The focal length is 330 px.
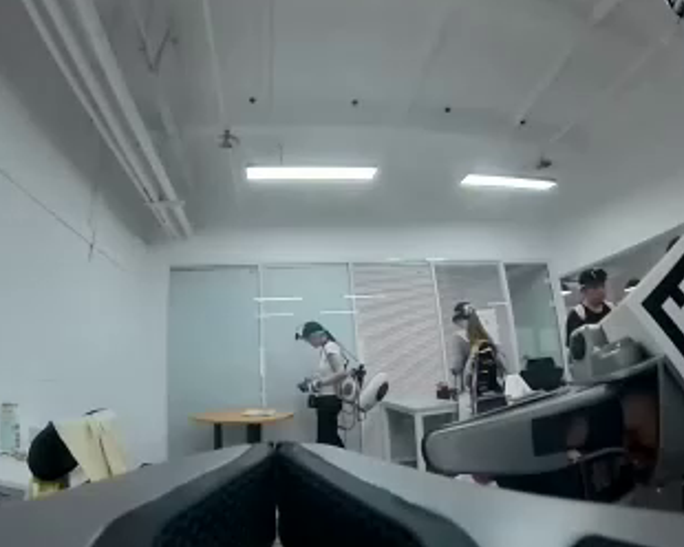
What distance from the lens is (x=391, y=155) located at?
3969mm

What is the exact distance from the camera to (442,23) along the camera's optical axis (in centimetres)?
255.0

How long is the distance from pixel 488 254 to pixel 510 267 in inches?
18.43

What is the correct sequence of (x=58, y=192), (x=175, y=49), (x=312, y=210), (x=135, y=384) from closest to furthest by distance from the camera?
(x=58, y=192) < (x=175, y=49) < (x=135, y=384) < (x=312, y=210)

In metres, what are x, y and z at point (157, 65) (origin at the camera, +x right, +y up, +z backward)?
(-1.296, 1.592, -2.007)

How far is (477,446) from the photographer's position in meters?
0.170

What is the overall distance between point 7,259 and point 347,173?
107.83 inches

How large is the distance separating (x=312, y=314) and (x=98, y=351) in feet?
7.634

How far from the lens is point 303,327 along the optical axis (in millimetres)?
3797

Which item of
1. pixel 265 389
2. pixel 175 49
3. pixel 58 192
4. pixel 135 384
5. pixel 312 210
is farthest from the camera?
pixel 312 210

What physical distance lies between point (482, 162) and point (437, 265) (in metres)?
1.458

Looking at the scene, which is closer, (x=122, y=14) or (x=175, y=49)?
(x=122, y=14)

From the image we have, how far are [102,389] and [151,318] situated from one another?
1.255m

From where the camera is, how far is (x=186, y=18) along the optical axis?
7.036 ft

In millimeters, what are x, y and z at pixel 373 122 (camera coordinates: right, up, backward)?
(384, 1639, -3522)

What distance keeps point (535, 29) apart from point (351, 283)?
3.262 m

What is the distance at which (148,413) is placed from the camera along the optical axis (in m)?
3.040

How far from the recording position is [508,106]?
360.5cm

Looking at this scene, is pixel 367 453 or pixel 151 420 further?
pixel 367 453

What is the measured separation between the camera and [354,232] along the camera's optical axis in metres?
4.286

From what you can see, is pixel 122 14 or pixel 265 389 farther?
pixel 265 389

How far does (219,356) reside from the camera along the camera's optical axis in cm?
347.1

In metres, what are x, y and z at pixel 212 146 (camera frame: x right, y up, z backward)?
(-1.430, 1.481, -3.489)
